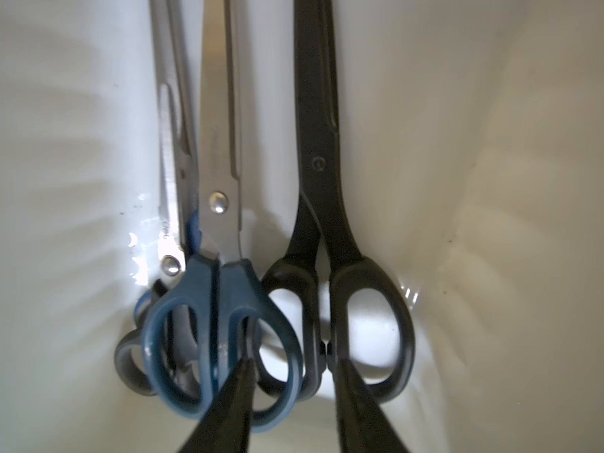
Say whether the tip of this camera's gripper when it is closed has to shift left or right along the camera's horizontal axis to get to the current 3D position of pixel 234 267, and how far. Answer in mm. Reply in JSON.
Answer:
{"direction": "left", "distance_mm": 21}

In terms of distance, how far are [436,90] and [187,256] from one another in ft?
0.34

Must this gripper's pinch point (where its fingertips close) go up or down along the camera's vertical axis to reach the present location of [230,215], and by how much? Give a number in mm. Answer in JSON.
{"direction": "up", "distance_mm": 55}

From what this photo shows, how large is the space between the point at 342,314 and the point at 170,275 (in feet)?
0.24

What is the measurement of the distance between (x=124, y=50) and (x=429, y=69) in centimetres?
10.7

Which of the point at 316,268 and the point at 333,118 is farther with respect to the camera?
the point at 316,268

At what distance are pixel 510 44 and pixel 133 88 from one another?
127 mm

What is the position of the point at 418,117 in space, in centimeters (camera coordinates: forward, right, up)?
(8.8, 3.9, 3.4)

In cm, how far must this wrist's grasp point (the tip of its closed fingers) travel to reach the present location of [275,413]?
1.8

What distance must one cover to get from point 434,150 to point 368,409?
7.9 cm

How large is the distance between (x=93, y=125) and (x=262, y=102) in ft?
0.22

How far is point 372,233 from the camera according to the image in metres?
0.10

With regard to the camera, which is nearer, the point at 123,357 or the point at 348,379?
the point at 348,379

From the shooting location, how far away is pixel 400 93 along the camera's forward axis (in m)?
0.09

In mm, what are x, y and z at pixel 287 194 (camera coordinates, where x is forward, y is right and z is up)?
(105, -6, 12)

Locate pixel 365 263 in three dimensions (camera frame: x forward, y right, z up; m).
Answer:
(0.100, 0.024, -0.013)

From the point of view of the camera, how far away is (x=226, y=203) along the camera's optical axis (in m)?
0.09

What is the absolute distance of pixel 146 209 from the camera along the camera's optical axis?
0.364 ft

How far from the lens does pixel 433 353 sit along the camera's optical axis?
11.6 cm

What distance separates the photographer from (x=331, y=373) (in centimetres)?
12.9

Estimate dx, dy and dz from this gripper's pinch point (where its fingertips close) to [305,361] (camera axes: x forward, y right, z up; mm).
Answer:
(14, 6, -3)

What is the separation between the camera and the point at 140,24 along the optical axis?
88 mm

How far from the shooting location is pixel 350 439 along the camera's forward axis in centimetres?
7.3

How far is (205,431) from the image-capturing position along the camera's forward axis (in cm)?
6.1
